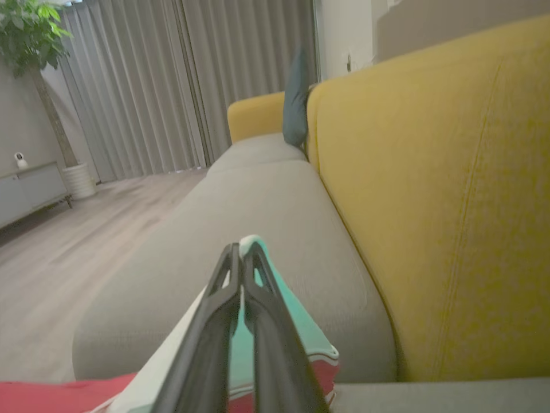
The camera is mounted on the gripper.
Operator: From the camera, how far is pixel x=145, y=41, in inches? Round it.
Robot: 126 inches
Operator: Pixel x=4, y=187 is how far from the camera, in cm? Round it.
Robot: 196 centimeters
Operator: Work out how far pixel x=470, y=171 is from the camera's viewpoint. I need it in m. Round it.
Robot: 0.30 meters
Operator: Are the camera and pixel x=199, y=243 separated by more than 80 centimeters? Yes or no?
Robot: no
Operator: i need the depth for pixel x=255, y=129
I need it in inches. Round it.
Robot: 104 inches
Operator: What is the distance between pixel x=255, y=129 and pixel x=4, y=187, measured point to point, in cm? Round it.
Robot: 212 centimeters
